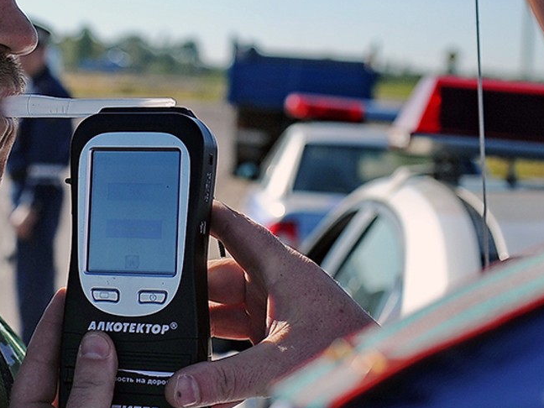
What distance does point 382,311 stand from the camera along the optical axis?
3395 millimetres

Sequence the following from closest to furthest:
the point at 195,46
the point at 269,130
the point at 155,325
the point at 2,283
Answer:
the point at 155,325 < the point at 2,283 < the point at 269,130 < the point at 195,46

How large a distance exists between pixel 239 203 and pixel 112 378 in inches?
505

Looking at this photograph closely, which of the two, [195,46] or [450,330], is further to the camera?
[195,46]

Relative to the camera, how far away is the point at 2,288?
9.09m

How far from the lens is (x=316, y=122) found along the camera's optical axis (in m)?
10.9

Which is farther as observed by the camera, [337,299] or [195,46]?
[195,46]

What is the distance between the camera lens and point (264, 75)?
18.2 metres

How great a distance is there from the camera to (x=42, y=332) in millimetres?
1547

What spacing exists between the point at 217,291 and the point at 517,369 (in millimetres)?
1172

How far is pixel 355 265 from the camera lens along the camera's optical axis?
4213 millimetres

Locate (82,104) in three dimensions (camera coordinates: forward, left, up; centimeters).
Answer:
(165, 31, 16)

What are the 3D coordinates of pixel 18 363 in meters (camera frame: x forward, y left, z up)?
(2.01, 0.50, -0.31)

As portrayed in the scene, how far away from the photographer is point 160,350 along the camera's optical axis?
4.99 feet

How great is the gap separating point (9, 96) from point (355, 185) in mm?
6560

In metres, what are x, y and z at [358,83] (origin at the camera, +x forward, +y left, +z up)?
(18.81, -1.55, 2.17)

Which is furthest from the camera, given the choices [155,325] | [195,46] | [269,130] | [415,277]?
[195,46]

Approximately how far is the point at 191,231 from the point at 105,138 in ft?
0.69

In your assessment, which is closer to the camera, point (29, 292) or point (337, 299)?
point (337, 299)

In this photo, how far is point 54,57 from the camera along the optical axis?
7157 mm

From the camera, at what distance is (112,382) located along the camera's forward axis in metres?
1.47

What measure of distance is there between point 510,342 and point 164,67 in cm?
6446

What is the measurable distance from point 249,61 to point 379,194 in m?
14.4
